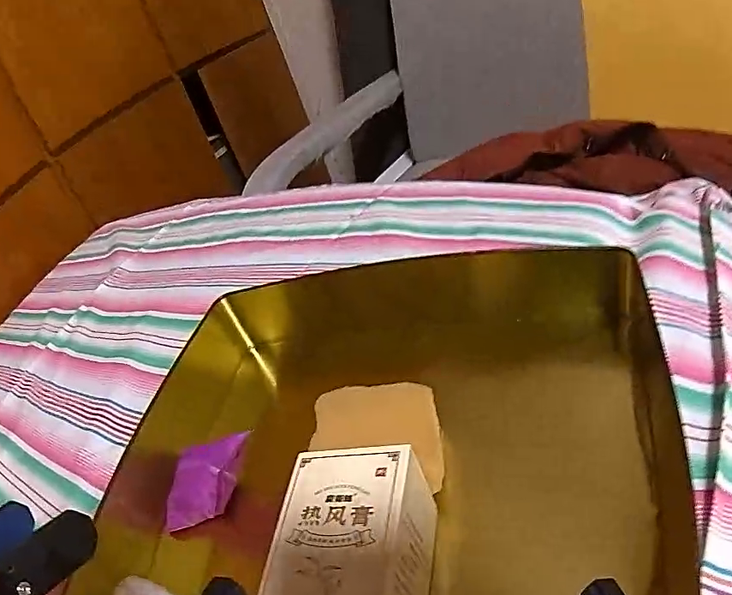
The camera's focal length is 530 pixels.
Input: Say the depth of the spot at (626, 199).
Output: about 0.418 m
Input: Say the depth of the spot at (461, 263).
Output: about 0.307 m
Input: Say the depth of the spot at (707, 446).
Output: about 0.211 m
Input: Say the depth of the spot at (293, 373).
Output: about 0.352 m
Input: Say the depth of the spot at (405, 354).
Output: about 0.328 m
